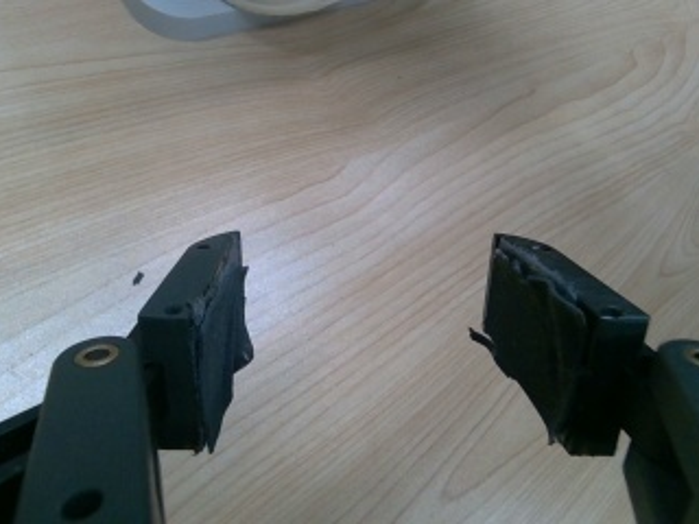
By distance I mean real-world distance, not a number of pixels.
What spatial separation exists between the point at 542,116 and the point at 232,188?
7.90 inches

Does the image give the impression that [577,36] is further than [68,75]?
Yes

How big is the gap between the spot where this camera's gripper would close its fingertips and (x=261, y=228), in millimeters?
83

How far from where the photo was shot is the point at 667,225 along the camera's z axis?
292 mm

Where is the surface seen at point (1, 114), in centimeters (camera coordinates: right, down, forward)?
(-12.6, -5.3, 16.2)

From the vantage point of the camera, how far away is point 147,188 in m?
0.172

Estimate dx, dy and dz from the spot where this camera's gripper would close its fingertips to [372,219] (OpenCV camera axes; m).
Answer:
(0.007, -0.020, 0.096)

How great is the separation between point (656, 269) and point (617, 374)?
233 mm

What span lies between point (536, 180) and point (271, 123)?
14.7cm

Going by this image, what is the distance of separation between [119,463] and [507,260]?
77 millimetres

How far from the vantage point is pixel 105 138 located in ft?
0.571

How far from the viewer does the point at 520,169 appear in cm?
26.2

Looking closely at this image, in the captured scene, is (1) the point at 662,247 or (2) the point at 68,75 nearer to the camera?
(2) the point at 68,75

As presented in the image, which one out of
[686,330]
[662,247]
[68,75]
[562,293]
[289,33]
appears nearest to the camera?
[562,293]

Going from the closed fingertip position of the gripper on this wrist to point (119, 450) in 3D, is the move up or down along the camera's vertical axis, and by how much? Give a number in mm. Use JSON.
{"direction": "down", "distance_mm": 19}

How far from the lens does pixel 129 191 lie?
169 mm

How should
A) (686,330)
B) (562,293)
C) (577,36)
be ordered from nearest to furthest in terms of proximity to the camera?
1. (562,293)
2. (686,330)
3. (577,36)

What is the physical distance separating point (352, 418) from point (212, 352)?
100 mm

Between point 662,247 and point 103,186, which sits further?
point 662,247

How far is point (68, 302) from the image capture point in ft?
0.478

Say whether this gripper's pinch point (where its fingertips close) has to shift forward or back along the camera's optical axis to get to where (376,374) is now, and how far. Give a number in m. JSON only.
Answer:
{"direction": "forward", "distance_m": 0.066}

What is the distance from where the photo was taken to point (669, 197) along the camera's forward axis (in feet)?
1.006

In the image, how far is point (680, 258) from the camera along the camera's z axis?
0.931ft

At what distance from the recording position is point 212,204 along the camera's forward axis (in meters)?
0.180

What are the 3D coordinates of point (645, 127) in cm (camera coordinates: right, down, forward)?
(19.9, -9.1, 33.2)

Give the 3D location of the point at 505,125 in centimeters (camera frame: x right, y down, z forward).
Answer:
(8.7, -7.7, 27.3)
